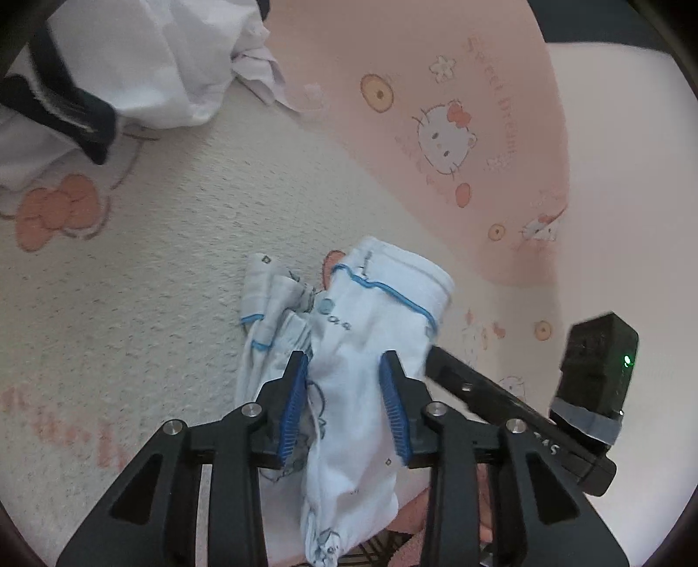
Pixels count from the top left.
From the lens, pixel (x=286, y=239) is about 16.5 centimeters away.
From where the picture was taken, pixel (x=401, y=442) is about 7.1 centimeters away.
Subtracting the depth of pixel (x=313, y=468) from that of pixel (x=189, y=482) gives -5.1 centimeters.
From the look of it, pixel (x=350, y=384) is 11.6 centimeters from the camera.
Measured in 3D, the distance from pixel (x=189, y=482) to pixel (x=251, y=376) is 7.5 centimeters.
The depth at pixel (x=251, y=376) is 12.4 centimeters.
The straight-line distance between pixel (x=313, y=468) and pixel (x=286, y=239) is 13.1 centimeters.
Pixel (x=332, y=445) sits 10.5 centimeters from the camera.
